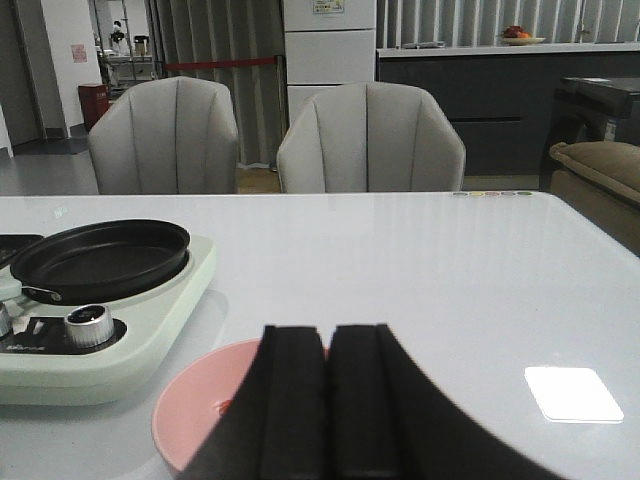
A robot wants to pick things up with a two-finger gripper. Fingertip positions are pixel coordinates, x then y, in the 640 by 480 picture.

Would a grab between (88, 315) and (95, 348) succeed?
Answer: Yes

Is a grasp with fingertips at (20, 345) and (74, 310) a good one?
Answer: No

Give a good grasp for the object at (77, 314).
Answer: [[50, 342], [128, 322]]

